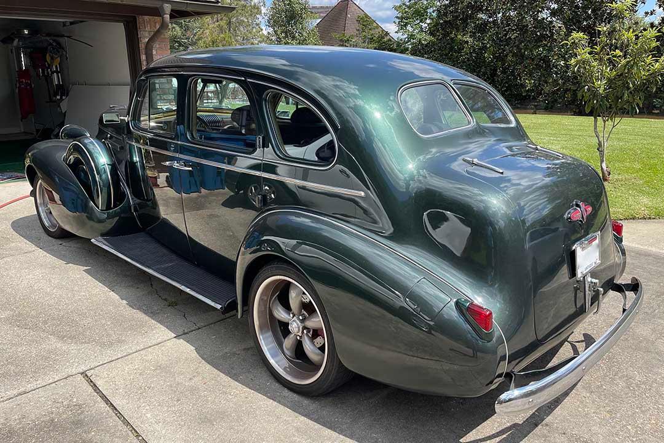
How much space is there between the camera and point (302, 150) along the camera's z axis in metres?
3.12

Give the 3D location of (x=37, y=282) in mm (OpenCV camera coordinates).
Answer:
(-2544, 524, 4574)

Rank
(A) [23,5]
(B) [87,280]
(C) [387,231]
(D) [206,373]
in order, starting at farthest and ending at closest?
(A) [23,5], (B) [87,280], (D) [206,373], (C) [387,231]

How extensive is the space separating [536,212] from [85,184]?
12.7 ft

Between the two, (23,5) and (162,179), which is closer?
(162,179)

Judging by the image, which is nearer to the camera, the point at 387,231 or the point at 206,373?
the point at 387,231

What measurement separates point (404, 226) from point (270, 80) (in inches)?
50.3

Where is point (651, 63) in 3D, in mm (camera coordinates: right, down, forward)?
(4398, -2180, 7285)

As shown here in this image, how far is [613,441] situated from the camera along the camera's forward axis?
2623 millimetres

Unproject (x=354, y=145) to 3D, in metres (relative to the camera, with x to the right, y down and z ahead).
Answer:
(0.12, -0.40, 2.81)

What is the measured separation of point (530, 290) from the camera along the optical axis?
2539 millimetres

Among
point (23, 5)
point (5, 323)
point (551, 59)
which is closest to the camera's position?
point (5, 323)

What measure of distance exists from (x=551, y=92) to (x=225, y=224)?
22.1 m

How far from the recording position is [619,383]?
10.2 ft

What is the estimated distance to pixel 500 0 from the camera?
75.2 feet

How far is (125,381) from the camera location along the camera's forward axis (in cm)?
314

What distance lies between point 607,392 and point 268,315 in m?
2.01

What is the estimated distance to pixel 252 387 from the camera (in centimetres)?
308

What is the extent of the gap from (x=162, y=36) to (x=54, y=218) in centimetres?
546

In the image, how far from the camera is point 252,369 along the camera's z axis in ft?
10.7

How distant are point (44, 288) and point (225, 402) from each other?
239 centimetres

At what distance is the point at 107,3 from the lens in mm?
8750

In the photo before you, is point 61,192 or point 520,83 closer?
point 61,192
